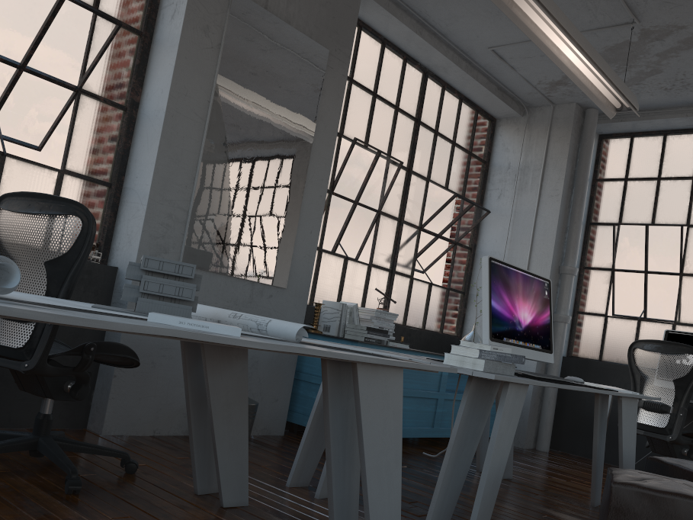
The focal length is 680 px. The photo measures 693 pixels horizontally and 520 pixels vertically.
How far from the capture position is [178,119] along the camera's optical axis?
3.80 metres

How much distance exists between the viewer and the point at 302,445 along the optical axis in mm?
3184

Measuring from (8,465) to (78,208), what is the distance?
3.54ft

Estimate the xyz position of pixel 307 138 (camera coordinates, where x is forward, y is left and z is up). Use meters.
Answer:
(4.53, 0.26, 0.81)

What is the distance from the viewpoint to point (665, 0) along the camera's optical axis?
4.50 metres

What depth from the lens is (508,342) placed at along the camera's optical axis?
340cm

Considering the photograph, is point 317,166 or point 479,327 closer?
point 317,166

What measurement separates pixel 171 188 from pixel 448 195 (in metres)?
34.4

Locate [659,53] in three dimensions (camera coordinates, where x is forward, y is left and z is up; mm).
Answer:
(5223, -2394, 1574)

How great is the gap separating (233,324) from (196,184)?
1.78m

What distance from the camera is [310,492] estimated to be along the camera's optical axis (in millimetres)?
3111

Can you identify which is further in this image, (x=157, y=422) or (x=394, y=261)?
(x=394, y=261)

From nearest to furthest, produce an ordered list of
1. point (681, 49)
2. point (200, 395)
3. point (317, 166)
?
point (200, 395), point (317, 166), point (681, 49)

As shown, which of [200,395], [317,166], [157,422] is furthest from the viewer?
[317,166]

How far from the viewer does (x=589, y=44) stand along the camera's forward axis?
13.3ft

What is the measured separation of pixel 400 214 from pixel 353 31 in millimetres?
1665

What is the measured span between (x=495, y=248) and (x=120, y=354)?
15.1 ft

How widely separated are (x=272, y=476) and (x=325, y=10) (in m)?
3.05

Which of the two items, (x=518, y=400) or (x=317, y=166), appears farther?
(x=317, y=166)

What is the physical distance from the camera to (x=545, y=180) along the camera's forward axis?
21.2 ft

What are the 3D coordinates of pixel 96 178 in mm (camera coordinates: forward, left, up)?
(3795, 1399, 458)

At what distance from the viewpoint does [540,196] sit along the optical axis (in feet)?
21.2

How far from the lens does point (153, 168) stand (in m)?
3.71
